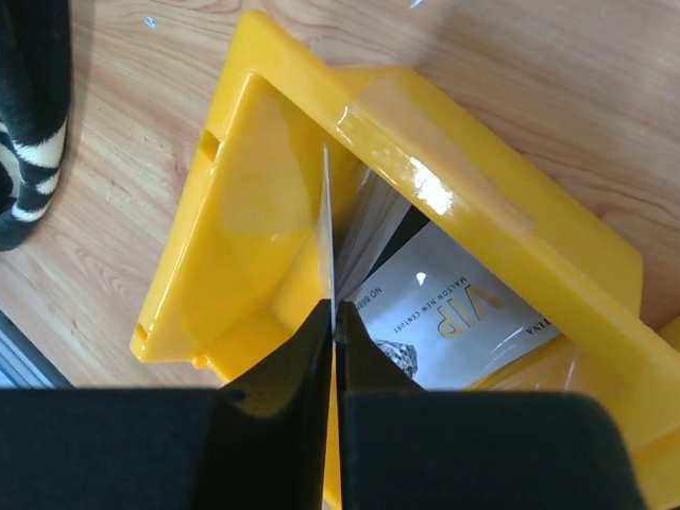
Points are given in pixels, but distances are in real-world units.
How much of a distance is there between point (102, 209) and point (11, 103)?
79 mm

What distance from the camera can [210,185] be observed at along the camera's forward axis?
0.123 meters

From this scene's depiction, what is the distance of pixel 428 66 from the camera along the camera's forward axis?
15.9 centimetres

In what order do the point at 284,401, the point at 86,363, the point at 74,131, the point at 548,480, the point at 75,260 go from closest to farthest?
the point at 548,480
the point at 284,401
the point at 74,131
the point at 75,260
the point at 86,363

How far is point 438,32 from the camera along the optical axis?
0.153 meters

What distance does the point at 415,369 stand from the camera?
0.179 m

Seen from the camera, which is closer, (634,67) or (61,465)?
(61,465)

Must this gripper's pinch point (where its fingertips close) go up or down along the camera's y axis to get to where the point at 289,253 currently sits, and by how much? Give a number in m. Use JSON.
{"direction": "up", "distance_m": 0.019}

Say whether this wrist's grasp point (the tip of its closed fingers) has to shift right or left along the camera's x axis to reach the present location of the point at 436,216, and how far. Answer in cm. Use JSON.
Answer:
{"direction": "right", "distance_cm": 2.0}

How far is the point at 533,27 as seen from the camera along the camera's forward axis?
13.7 centimetres

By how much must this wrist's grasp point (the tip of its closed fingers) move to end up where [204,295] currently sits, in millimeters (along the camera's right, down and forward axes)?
(-50, -3, 23)

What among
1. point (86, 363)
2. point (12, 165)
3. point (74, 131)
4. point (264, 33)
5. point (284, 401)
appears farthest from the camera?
point (86, 363)

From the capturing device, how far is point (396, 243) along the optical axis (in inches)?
6.52

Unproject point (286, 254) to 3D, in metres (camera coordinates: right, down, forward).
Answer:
(-0.023, 0.000, 0.203)

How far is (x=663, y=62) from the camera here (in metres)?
0.122

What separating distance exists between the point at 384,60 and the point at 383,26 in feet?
0.038

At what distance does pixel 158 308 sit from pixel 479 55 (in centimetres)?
13.6

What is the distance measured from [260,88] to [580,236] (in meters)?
0.092

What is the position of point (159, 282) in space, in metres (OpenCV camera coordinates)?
(-0.059, 0.009, 0.153)

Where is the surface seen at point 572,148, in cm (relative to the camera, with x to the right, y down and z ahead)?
(7.4, -3.4, 14.2)

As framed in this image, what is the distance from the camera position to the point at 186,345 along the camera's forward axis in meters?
0.198

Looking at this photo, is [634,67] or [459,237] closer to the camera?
[459,237]

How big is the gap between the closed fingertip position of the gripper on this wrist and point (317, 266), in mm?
65

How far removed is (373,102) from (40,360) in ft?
1.696

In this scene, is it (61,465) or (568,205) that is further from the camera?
(568,205)

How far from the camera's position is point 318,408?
9.0 cm

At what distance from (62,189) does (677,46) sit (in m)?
0.361
